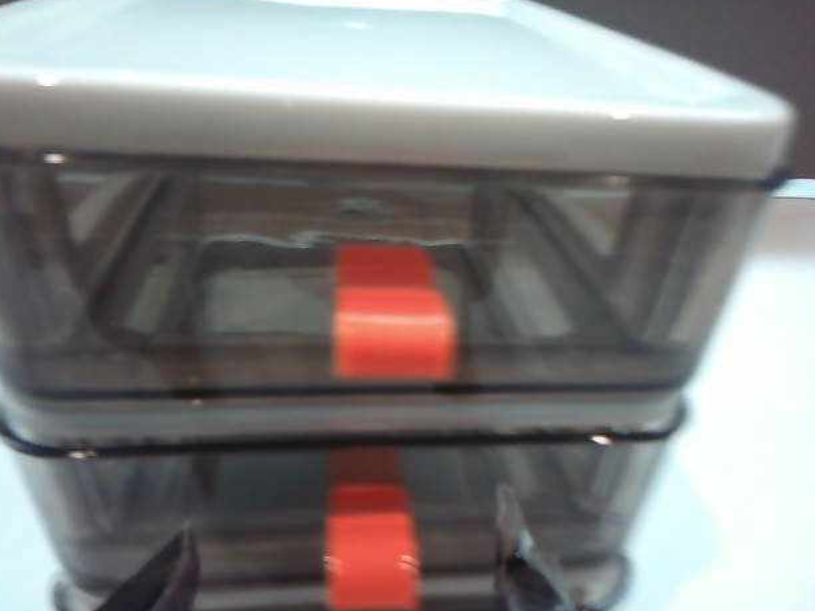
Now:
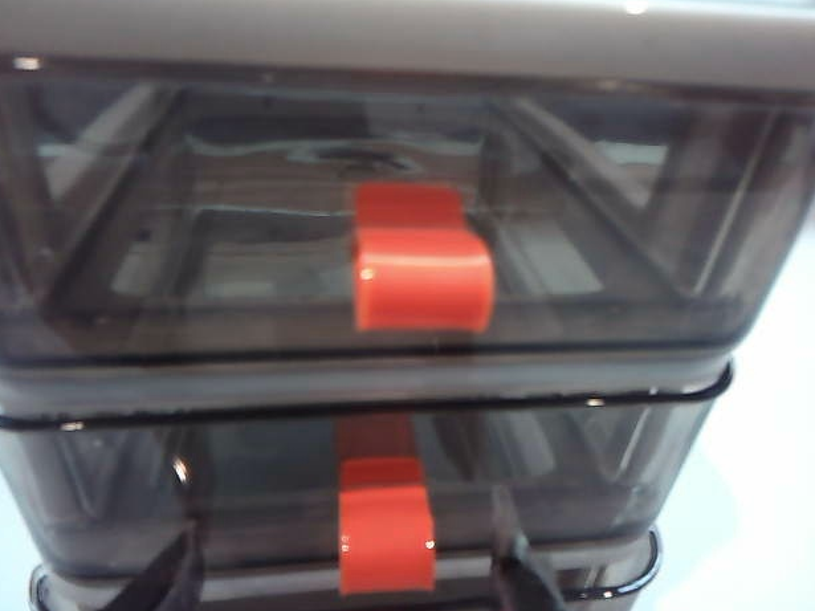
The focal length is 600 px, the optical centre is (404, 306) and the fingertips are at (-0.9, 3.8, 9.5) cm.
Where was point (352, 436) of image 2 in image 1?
[341, 463]
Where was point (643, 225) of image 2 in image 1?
[606, 275]
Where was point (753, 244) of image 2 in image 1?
[693, 301]
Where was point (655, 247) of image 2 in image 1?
[615, 295]
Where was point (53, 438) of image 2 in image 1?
[72, 462]
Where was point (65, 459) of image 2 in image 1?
[83, 481]
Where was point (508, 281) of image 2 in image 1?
[496, 316]
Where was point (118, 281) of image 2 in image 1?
[134, 311]
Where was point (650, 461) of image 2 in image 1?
[616, 493]
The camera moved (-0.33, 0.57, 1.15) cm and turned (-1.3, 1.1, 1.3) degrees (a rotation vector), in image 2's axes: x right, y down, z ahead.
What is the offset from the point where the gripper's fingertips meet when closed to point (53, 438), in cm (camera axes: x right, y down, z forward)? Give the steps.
In image 1: (72, 462)
Lens distortion: small
Corrected for the turn = (72, 462) rotated by (1.3, -1.1, -1.3) degrees = (62, 457)
Disparity in y = 457 - 438 = 19 px
Pixels from centre = 457 - 306 = 151 px
Depth = (focal length × move down - pixels from centre × move ahead) / disparity = (600 × 0.57 - 151 × 1.15) / 19 = (342 - 173.65) / 19 = 168.35 / 19 = 8.9 cm
Right of the camera = (x - centre x) × depth / focal length = (53 - 404) × 8.9 / 600 = -5.2 cm
Down from the camera = (y - centre y) × depth / focal length = (438 - 306) × 8.9 / 600 = 2.0 cm
From the fingertips = (right, down, depth) - fingertips = (-5.2, 2.0, 8.9) - (-0.9, 3.8, 9.5) = (-4.3, -1.8, -0.6) cm
Between the fingers? no
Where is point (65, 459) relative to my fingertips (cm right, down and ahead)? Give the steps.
In image 1: (83, 481)
Lens distortion: small
Corrected for the turn = (83, 481) rotated by (1.3, -1.1, -1.3) degrees = (74, 475)
Disparity in y = 475 - 459 = 16 px
Pixels from centre = 475 - 306 = 169 px
Depth = (focal length × move down - pixels from centre × move ahead) / disparity = (600 × 0.57 - 169 × 1.15) / 16 = (342 - 194.35) / 16 = 147.65 / 16 = 9.2 cm
Right of the camera = (x - centre x) × depth / focal length = (65 - 404) × 9.2 / 600 = -5.2 cm
Down from the camera = (y - centre y) × depth / focal length = (459 - 306) × 9.2 / 600 = 2.3 cm
From the fingertips = (right, down, depth) - fingertips = (-5.2, 2.3, 9.2) - (-0.9, 3.8, 9.5) = (-4.3, -1.5, -0.3) cm
Between the fingers? maybe
